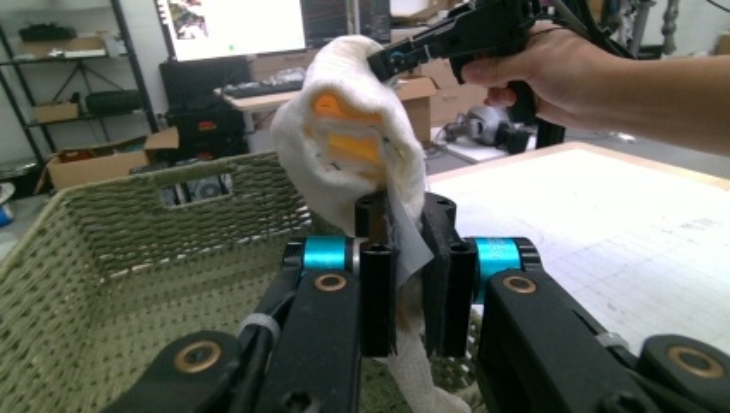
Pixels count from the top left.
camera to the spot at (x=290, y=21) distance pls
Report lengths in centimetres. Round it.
Approx. 171 centimetres.
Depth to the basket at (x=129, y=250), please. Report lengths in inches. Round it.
Approx. 17 inches.
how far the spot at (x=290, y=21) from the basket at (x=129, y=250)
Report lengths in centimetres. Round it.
Approx. 157 centimetres.
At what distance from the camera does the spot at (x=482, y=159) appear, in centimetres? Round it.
Approx. 251 centimetres.
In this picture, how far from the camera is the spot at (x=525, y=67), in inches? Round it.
Approx. 11 inches.
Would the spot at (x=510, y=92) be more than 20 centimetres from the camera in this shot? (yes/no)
Yes.
